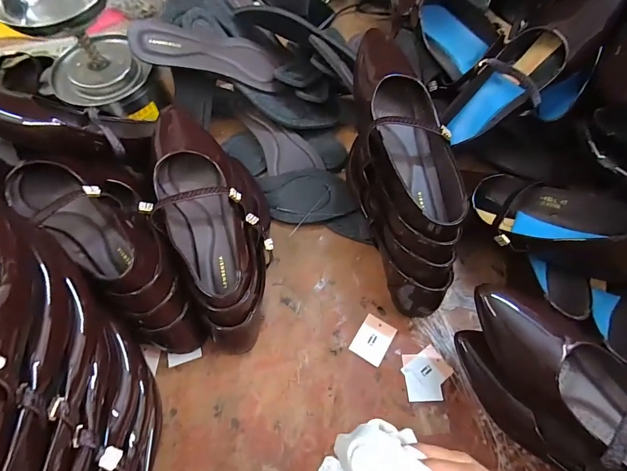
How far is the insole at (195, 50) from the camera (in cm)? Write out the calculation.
Opposite edges: (127, 33), (276, 69)
Real size across the view: about 21.4 cm
Apparent size = sqrt((276 - 127)^2 + (69 - 33)^2) = 153 px
Focal length: about 350 px
Distance = focal length * real size / apparent size = 350 * 21.4 / 153 = 49.0 cm
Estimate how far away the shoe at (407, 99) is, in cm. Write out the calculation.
Opposite edges: (361, 40), (466, 212)
Real size across the view: about 22.7 cm
Apparent size = sqrt((466 - 361)^2 + (212 - 40)^2) = 202 px
Distance = focal length * real size / apparent size = 350 * 22.7 / 202 = 39.3 cm
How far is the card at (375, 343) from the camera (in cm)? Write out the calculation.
Opposite edges: (383, 321), (362, 358)
Real size across the view: about 5.2 cm
Apparent size = sqrt((383 - 362)^2 + (358 - 321)^2) = 43 px
Distance = focal length * real size / apparent size = 350 * 5.2 / 43 = 42.3 cm
